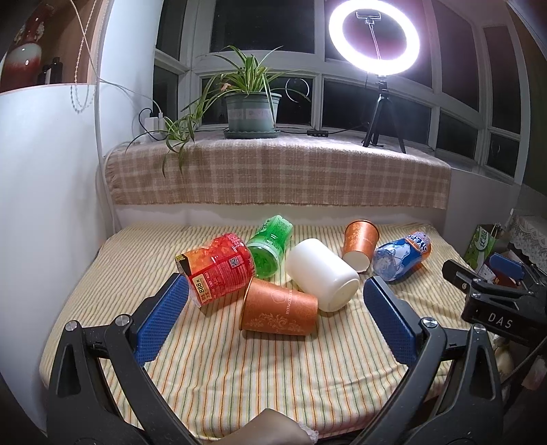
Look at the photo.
the red printed cup located at (217,269) camera depth = 0.260 m
depth of the spot at (374,356) = 0.202 m
the blue Arctic Ocean cup located at (400,255) range from camera = 0.303 m
Distance (the green cup located at (270,245), the potted plant located at (251,110)) = 0.337 m
the sill located at (274,178) range from camera = 0.442 m
the potted plant located at (251,110) z distance from camera = 0.464 m
the striped cloth table located at (260,377) distance from lens = 0.186 m
camera depth of the white cup located at (321,274) = 0.263 m
